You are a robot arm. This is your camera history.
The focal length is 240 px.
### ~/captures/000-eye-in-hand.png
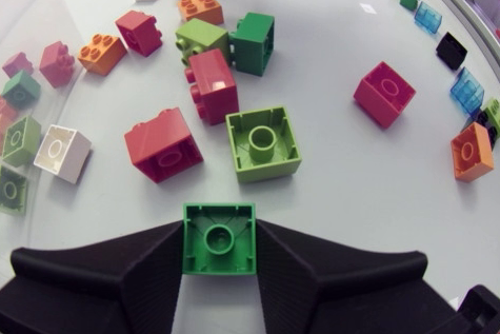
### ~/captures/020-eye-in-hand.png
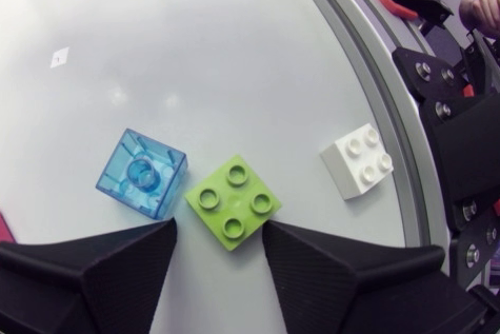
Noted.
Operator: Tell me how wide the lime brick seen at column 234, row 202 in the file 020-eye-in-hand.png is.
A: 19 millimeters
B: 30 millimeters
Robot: B
